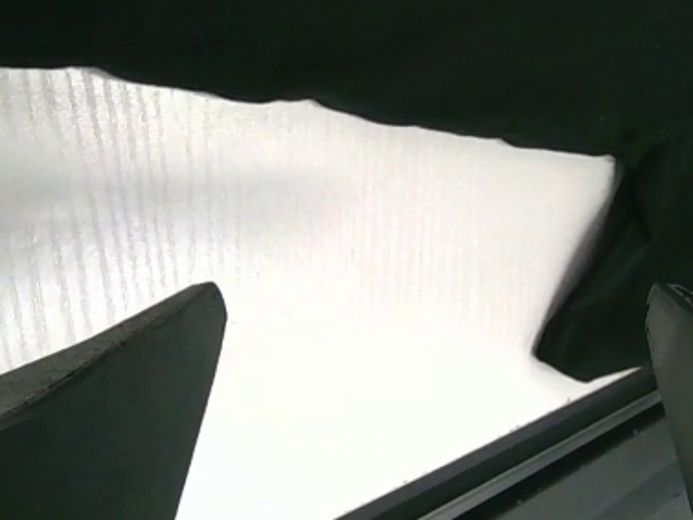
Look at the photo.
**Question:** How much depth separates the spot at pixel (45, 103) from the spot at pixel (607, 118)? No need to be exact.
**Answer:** Approximately 117 mm.

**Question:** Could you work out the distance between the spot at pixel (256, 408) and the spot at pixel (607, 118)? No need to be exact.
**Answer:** Estimated: 180 mm.

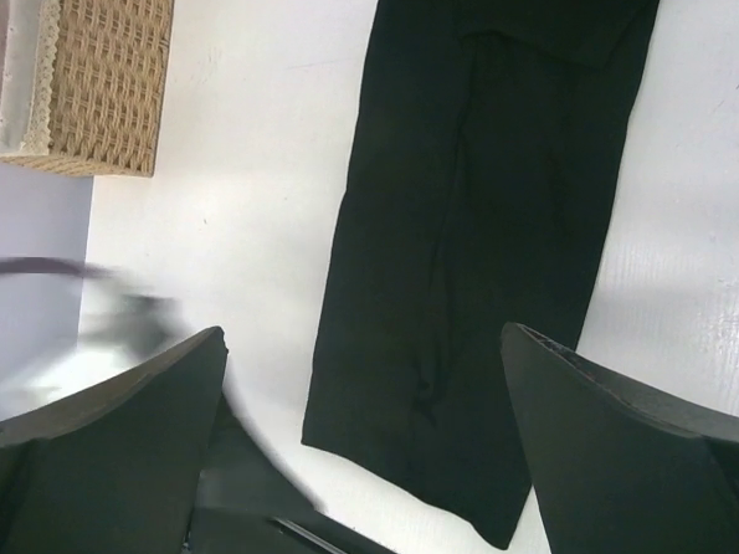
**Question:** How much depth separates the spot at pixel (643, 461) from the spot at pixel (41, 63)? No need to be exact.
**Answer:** Approximately 446 mm.

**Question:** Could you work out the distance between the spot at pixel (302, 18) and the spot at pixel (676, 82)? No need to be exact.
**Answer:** Estimated: 364 mm.

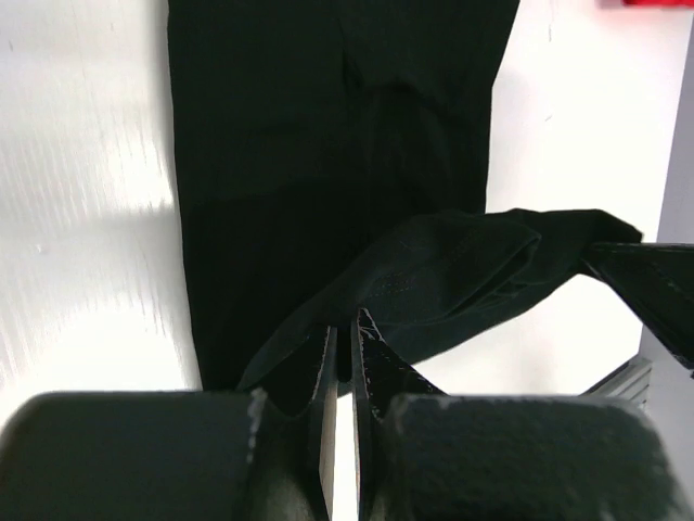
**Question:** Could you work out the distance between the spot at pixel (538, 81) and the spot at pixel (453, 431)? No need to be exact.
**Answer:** Estimated: 395 mm.

